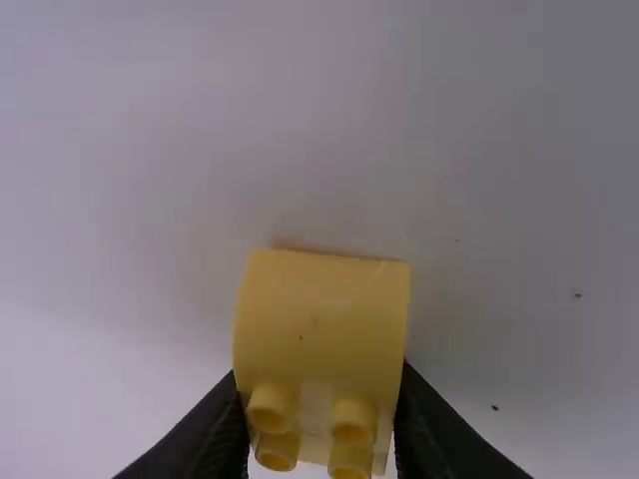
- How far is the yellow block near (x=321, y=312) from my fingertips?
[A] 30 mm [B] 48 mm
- A
